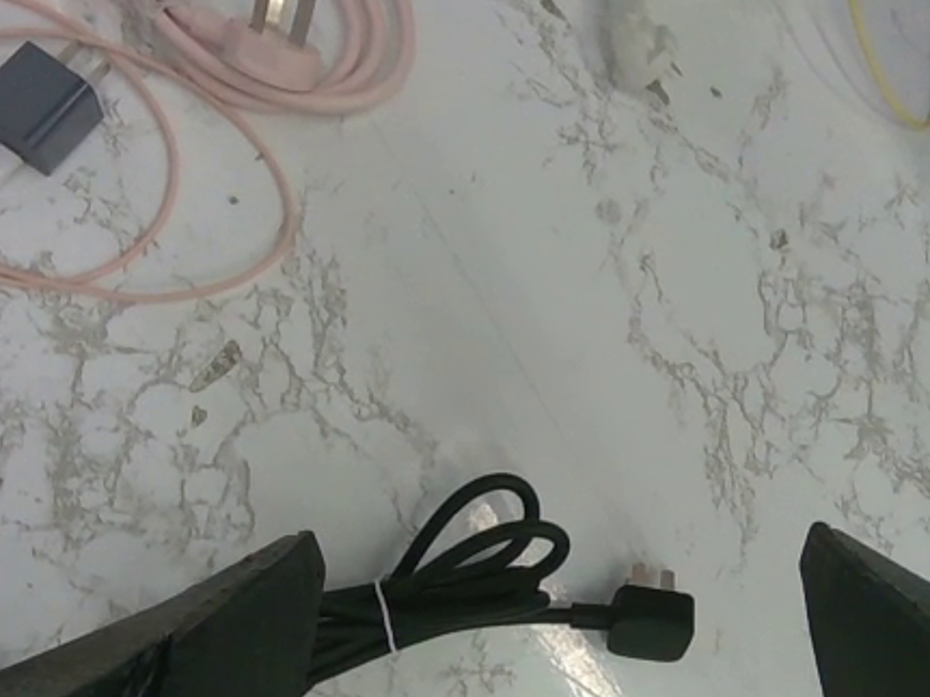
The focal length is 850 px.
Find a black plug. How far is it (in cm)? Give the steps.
Pixel: (35, 104)
Edge pixels: (3, 143), (71, 71)
Size in the image = sqrt((71 - 3)**2 + (143 - 71)**2) = 99 px
Physical size ~ 3.6 cm
Depth = focal length * physical size / size in the image = 850 * 3.6 / 99 = 30.9 cm
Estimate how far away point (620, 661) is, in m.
0.38
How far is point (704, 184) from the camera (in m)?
0.43
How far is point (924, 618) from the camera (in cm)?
10.2
